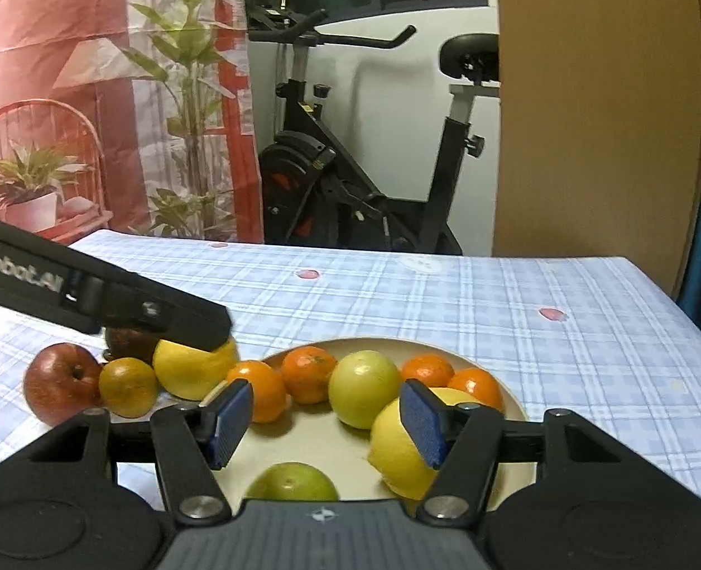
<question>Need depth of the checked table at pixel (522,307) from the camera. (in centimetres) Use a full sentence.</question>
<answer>The checked table at pixel (522,307) has a depth from the camera of 39.3 centimetres.</answer>
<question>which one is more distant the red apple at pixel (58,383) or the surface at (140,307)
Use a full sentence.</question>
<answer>Seen from the camera, of the red apple at pixel (58,383) and the surface at (140,307) the further one is the red apple at pixel (58,383).</answer>
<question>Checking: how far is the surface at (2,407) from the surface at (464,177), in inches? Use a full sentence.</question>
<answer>distance from the surface at (2,407) to the surface at (464,177) is roughly 51.7 inches</answer>
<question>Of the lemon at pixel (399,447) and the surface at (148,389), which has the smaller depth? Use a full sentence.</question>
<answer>In this photo, of the lemon at pixel (399,447) and the surface at (148,389), the one closer to the camera is the lemon at pixel (399,447).</answer>
